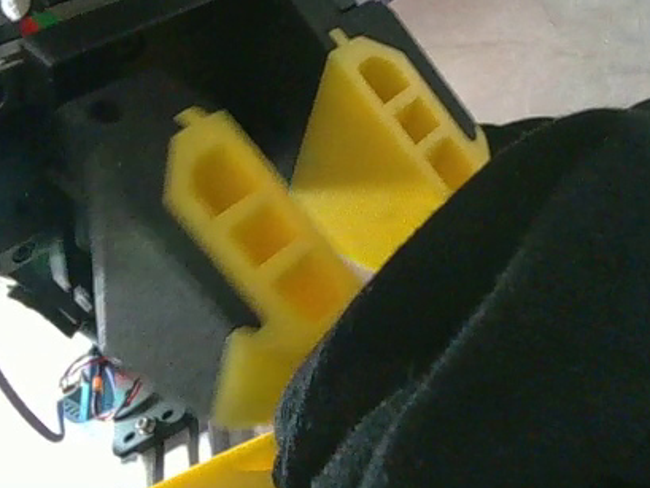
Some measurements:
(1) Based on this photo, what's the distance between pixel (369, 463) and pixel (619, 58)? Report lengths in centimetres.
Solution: around 42.7 cm
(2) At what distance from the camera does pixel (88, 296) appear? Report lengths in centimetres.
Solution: around 13.6 cm
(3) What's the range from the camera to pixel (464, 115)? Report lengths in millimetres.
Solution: around 140 mm
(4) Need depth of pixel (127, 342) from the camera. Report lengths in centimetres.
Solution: around 11.6 cm
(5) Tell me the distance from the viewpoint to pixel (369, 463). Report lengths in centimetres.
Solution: around 5.9 cm
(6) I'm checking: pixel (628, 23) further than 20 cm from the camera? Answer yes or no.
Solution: yes
